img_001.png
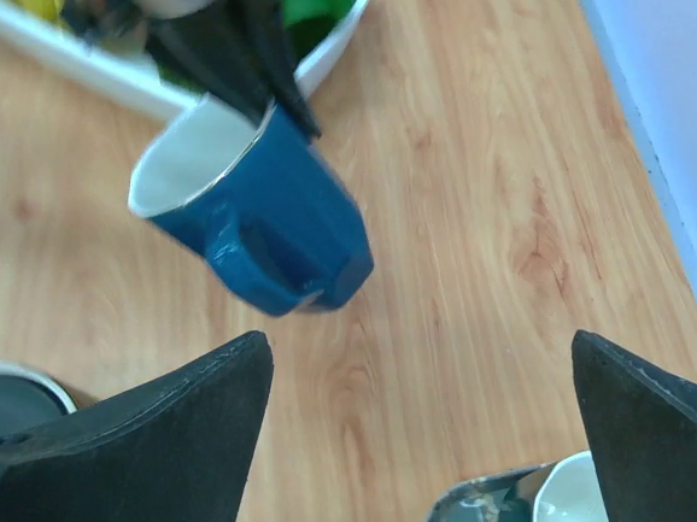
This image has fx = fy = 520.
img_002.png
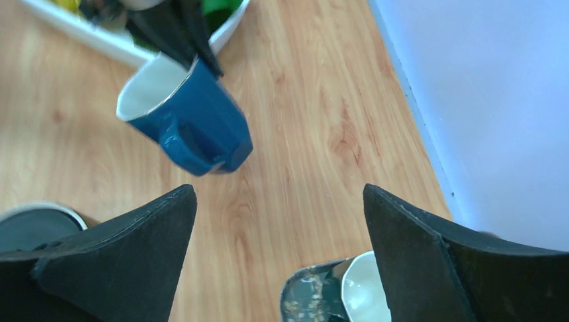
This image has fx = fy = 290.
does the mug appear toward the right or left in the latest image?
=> left
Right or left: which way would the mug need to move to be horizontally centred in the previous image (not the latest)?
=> right
